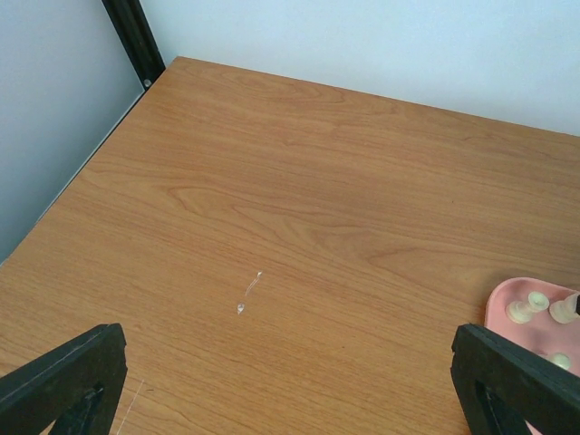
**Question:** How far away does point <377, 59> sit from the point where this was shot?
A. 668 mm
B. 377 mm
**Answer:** B

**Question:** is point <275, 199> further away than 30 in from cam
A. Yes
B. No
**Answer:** B

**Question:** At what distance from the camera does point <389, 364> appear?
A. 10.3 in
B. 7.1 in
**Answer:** A

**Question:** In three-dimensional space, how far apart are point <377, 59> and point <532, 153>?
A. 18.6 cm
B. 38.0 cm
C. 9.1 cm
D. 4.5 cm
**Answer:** A

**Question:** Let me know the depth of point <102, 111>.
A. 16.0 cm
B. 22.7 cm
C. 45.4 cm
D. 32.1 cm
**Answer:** C

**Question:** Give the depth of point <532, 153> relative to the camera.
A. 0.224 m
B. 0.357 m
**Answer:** B

